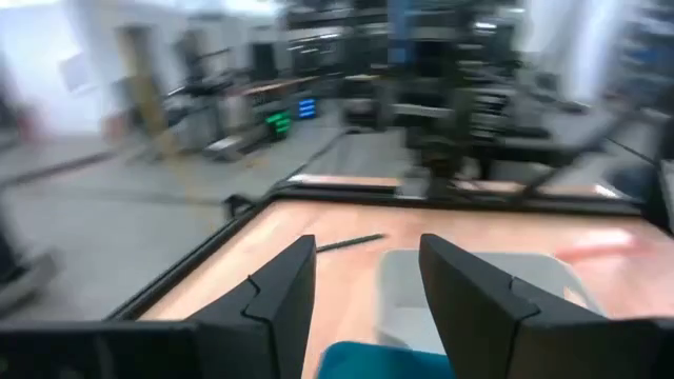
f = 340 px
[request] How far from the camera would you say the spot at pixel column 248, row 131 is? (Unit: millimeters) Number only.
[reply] 4702
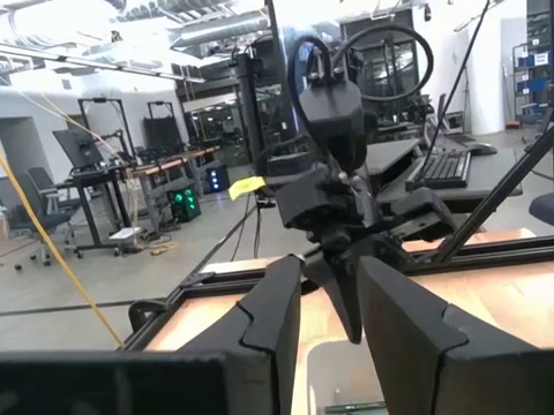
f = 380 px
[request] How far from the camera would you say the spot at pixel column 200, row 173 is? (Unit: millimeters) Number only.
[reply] 5540
